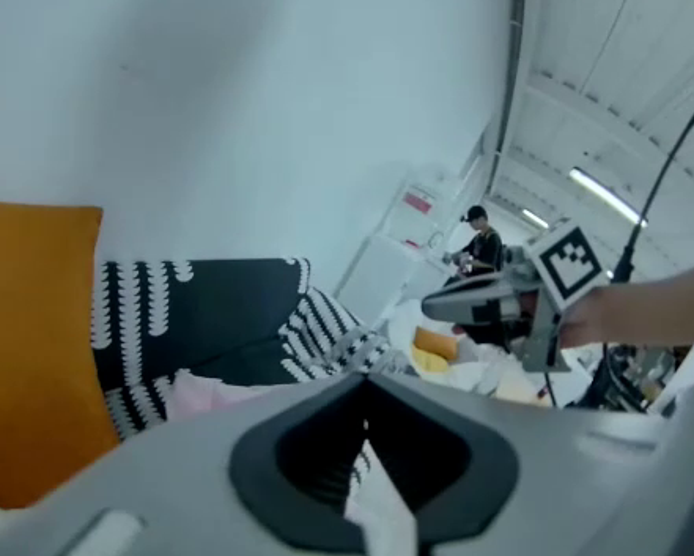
Estimate the camera's range to pixel <369, 227>.
[A] 147 centimetres
[B] 75 centimetres
[C] 105 centimetres
=> A
I need to know which of pixel <356, 350> and pixel <485, 159> is farther from the camera.
[A] pixel <485, 159>
[B] pixel <356, 350>
=> A
If I'm looking through this camera, how far away is pixel <405, 114>?
[A] 25 centimetres
[B] 205 centimetres
[C] 102 centimetres
[D] 51 centimetres
=> C
Looking at this photo, is pixel <197, 156> or pixel <472, 292> farther from where the picture was taken?
[A] pixel <197, 156>
[B] pixel <472, 292>
=> A
